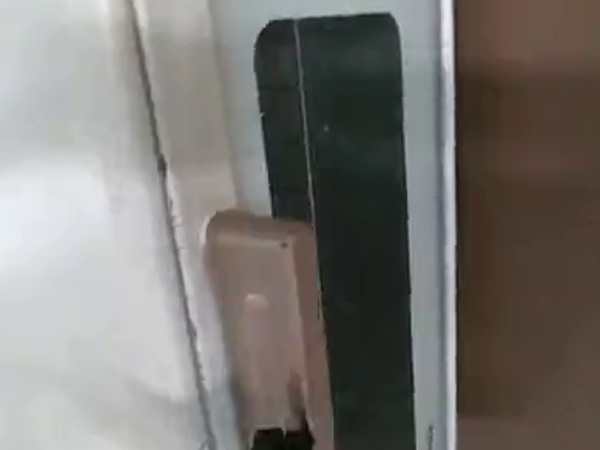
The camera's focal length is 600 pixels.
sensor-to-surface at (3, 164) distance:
17.0 cm
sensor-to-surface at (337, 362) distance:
22.6 cm
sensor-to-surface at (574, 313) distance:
29.0 cm
